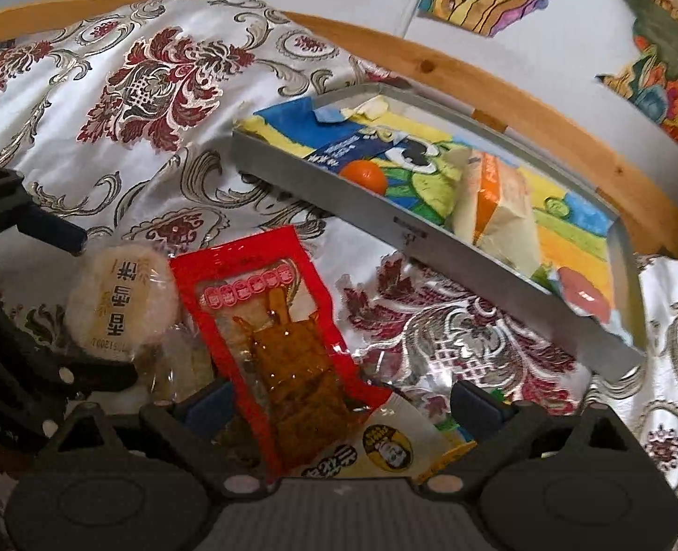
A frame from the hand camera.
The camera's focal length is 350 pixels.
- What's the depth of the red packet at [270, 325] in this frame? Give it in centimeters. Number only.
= 16.9
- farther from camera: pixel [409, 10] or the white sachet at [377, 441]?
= pixel [409, 10]
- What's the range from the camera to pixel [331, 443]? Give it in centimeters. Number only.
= 13.7
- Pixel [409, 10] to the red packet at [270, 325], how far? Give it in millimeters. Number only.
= 536
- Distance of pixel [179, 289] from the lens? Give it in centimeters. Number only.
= 17.1
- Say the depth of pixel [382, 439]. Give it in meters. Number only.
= 0.137
